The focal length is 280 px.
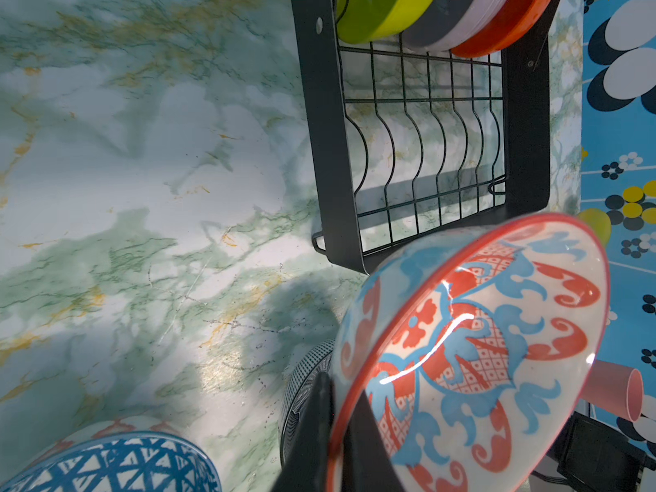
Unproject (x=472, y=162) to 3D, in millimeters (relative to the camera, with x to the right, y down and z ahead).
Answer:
(186, -102, 348)

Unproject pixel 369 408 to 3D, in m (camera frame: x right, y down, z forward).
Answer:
(0.012, 0.042, 0.079)

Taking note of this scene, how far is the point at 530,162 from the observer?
0.328 m

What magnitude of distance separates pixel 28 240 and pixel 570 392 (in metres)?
0.283

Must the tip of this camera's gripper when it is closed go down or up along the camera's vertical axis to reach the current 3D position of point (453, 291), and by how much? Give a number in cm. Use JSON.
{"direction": "up", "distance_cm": 2.5}

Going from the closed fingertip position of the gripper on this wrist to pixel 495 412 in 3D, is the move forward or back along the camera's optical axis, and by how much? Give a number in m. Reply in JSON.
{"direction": "forward", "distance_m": 0.035}

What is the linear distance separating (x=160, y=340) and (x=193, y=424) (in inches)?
2.70

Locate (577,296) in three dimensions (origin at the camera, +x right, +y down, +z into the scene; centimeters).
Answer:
(9.8, 1.9, 10.8)

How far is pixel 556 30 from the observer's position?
433 millimetres

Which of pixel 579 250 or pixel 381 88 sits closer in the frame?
pixel 579 250

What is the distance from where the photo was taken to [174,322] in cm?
20.2

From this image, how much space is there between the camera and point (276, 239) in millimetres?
232

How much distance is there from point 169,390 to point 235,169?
15.9cm

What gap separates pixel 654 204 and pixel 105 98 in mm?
799

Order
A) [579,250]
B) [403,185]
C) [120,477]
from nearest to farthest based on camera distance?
[579,250]
[120,477]
[403,185]

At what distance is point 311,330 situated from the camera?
26.0 centimetres

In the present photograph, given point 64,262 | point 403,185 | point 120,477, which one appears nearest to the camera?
point 120,477

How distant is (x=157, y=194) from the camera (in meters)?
0.187

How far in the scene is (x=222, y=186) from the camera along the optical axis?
0.207 meters

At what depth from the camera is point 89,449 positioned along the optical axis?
138 mm

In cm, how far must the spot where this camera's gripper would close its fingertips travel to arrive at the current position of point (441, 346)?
7.5

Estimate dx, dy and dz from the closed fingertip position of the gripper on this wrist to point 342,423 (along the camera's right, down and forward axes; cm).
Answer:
(0.2, -0.5, -2.7)

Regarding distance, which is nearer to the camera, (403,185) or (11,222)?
(11,222)

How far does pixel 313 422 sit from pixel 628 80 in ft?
2.455

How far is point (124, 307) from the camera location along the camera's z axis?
18.5cm

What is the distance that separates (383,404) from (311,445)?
0.079m
